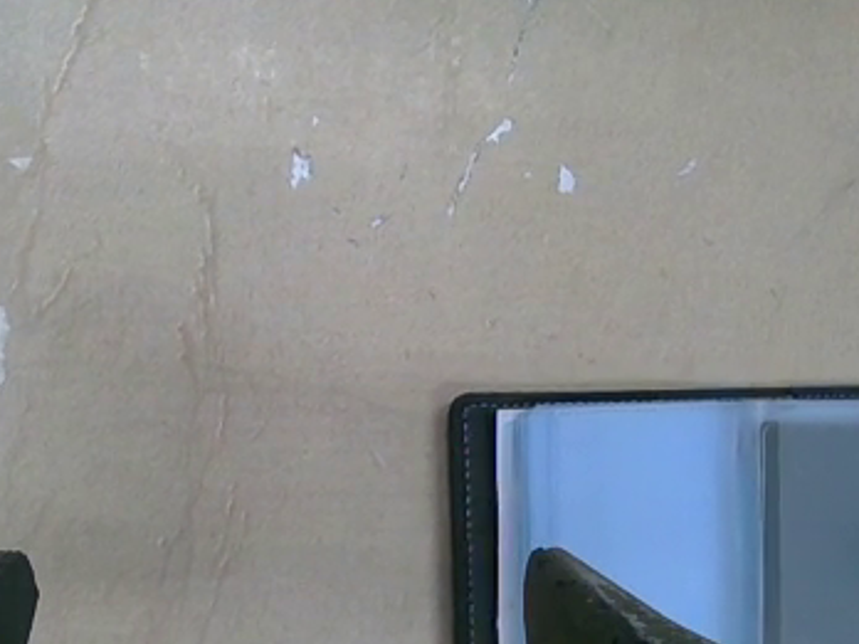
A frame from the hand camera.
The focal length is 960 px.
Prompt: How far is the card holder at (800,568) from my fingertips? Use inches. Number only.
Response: 6.8

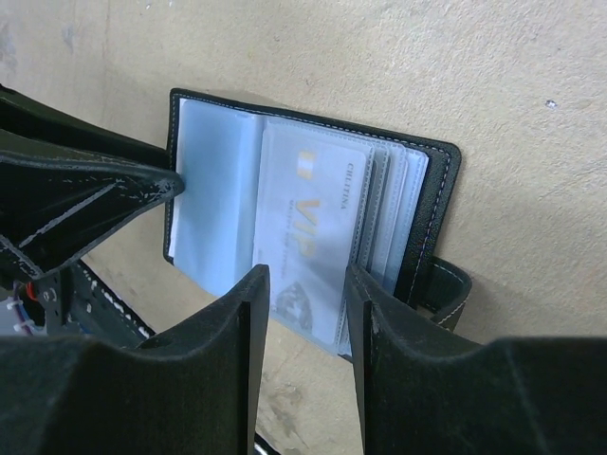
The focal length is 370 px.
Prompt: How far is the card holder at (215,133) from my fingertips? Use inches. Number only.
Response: 3.3

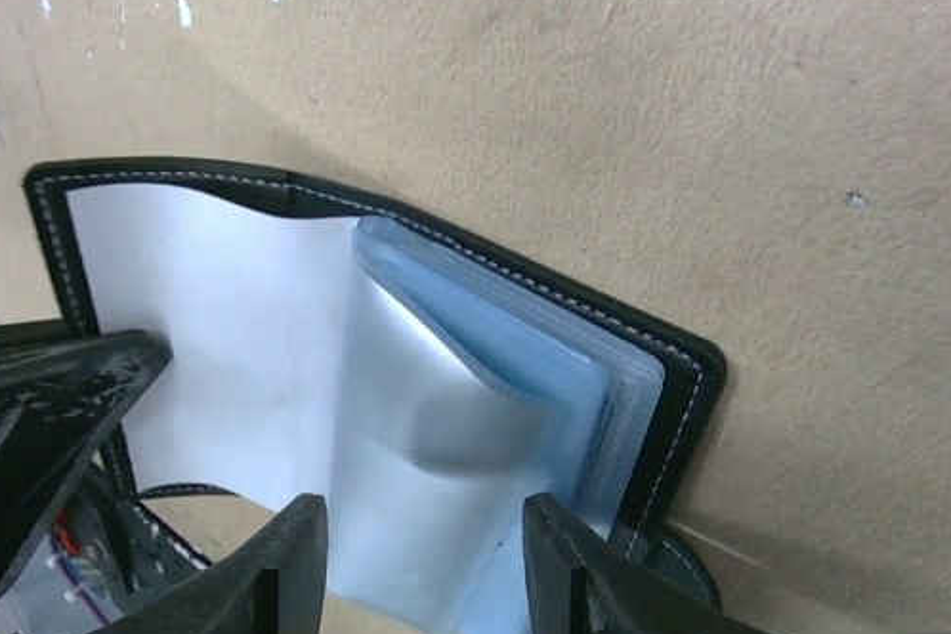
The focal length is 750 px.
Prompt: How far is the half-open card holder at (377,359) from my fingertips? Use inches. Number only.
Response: 1.3

